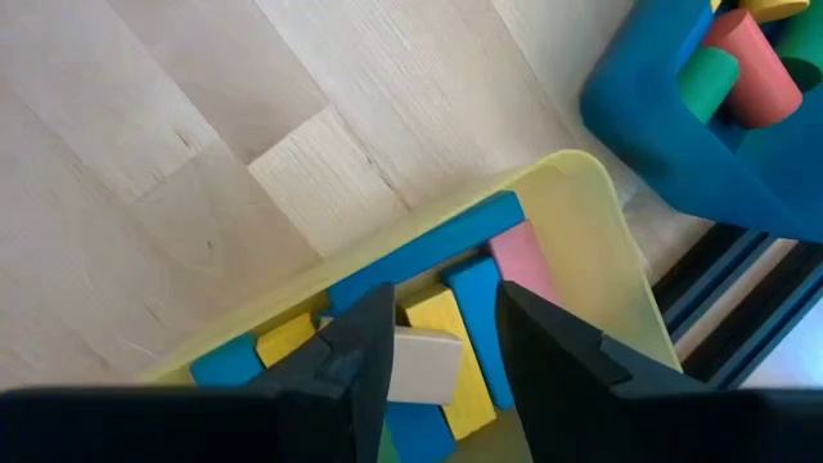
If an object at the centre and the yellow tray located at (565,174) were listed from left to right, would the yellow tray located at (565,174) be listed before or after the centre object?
After
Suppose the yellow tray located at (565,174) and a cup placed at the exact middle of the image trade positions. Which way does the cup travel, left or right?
Right
